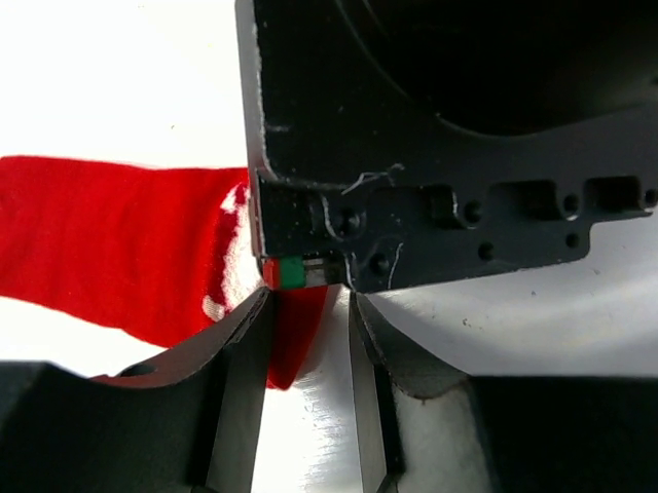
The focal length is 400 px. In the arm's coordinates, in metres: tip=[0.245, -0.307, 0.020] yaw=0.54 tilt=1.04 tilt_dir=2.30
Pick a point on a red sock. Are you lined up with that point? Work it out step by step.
Red sock: pixel (136, 251)
Spot straight below the gripper: (323, 297)
Gap right in the picture ≈ -0.093 m
Gap up in the picture ≈ 0.021 m
Picture right, in the arm's axes = (cos(yaw), sin(yaw)) = (cos(0.54), sin(0.54)) = (0.858, 0.514)
Picture up, in the arm's axes = (-sin(yaw), cos(yaw)) = (-0.514, 0.858)
Move = gap right × picture right + gap up × picture up = -0.093 × (0.858, 0.514) + 0.021 × (-0.514, 0.858) = (-0.091, -0.030) m
New position = tip + move = (0.245, -0.307) + (-0.091, -0.030) = (0.154, -0.337) m
Distance to move = √((-0.091)² + (-0.030)²) = 0.096 m
Lined up (within 0.02 m)? 0.096 ≥ 0.02, so no
